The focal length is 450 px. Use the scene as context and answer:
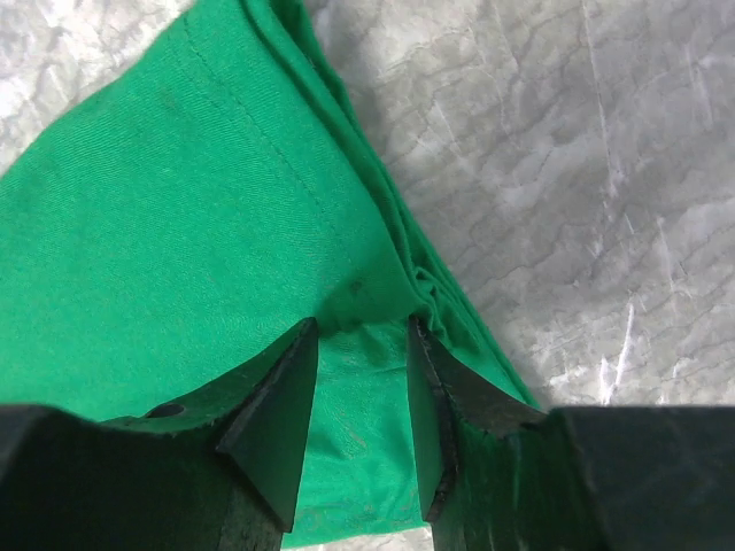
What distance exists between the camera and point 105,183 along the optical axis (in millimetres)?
144

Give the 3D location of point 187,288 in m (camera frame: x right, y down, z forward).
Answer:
(-0.068, 0.006, 0.161)

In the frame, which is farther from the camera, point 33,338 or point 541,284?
point 33,338

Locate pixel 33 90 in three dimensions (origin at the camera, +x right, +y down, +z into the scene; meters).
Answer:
(-0.105, -0.056, 0.136)

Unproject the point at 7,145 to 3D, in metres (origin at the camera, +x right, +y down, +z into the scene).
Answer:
(-0.122, -0.042, 0.148)

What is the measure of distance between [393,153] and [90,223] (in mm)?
108

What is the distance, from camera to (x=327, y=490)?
19.9 cm

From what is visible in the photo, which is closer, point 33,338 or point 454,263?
point 454,263

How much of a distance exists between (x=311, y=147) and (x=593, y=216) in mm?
80

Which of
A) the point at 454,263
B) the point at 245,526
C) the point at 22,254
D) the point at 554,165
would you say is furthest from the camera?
the point at 22,254

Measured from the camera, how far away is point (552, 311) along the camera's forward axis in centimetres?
14.2

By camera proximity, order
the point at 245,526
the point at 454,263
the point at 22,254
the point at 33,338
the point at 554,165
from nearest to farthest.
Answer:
the point at 245,526 → the point at 554,165 → the point at 454,263 → the point at 22,254 → the point at 33,338

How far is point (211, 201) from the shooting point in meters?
0.142

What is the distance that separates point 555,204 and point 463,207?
0.025 metres

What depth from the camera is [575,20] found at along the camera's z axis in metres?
0.103

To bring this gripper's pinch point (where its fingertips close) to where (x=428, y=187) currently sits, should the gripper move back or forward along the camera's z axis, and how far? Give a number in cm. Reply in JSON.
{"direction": "back", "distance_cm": 2.0}

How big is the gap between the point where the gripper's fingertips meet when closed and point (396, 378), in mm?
28

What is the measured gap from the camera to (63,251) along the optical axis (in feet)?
0.531

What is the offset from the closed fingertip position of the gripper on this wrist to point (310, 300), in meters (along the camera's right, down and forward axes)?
(-0.017, -0.009, 0.003)

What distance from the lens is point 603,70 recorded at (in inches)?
4.20

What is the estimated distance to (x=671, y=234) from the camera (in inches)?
4.86

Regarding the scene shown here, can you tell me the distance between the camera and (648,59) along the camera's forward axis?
0.341 ft

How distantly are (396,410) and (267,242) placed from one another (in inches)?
3.12

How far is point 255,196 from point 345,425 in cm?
9.5

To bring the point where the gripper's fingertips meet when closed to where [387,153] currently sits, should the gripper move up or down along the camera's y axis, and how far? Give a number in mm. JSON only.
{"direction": "up", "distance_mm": 52}

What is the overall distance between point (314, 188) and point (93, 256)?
0.298 feet
